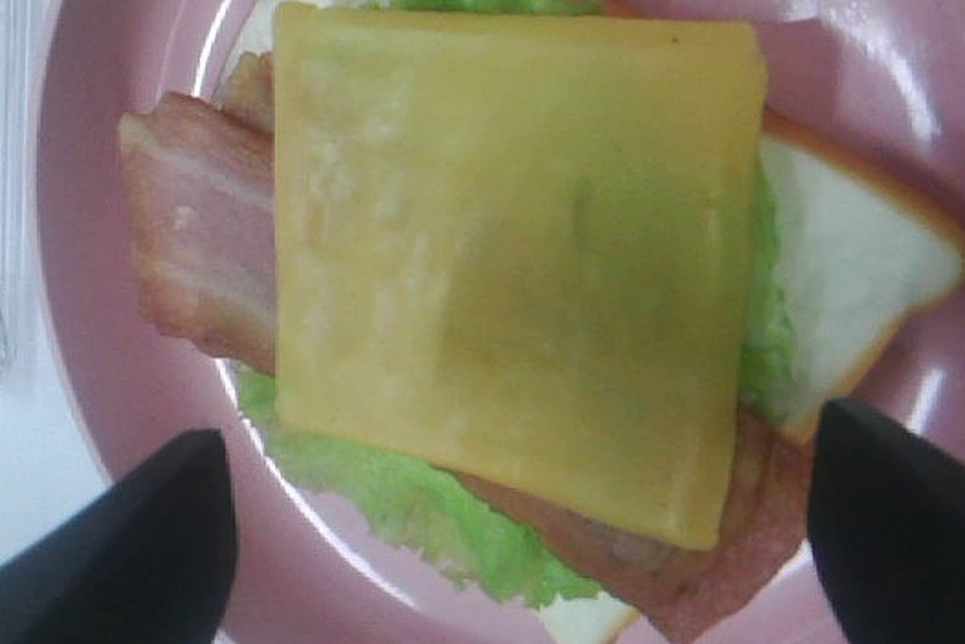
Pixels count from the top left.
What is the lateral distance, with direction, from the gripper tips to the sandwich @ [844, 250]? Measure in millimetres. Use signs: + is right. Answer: 52
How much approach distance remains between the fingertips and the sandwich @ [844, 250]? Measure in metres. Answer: 0.03
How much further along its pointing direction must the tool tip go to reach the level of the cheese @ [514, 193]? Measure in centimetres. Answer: 3
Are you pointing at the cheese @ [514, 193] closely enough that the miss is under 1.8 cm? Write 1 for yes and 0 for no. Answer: 0
